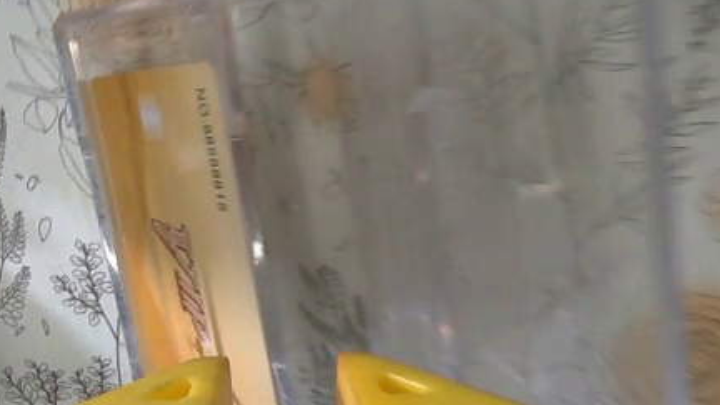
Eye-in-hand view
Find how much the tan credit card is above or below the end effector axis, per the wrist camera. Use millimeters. Looks like 3 millimeters up.
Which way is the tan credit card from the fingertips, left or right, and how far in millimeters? It comes to 24 millimeters to the left.
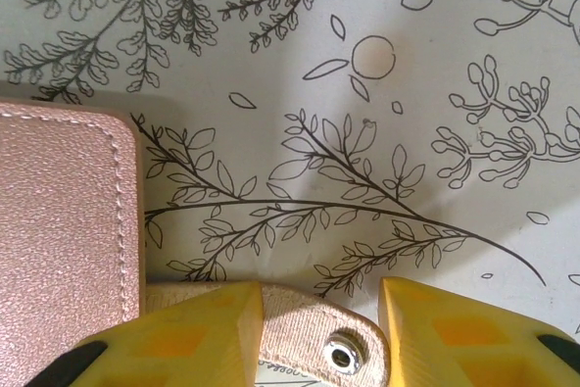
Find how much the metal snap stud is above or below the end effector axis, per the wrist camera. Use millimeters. Looks like 11 millimeters down.
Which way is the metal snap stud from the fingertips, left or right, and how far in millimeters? It comes to 5 millimeters to the right.
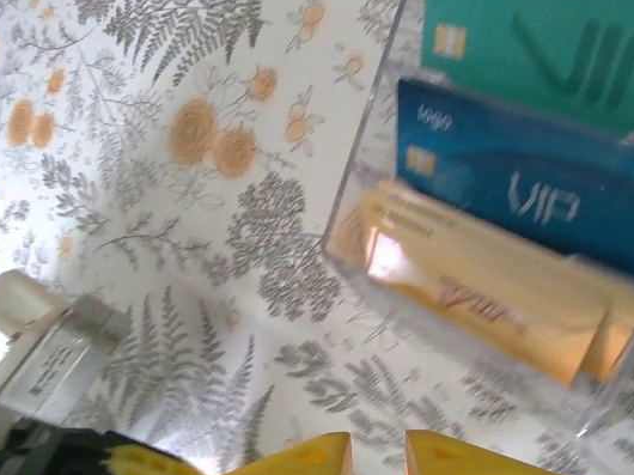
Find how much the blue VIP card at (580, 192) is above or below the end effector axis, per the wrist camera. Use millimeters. Looks like 39 millimeters up.
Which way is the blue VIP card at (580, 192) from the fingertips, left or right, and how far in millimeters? It comes to 56 millimeters to the right.
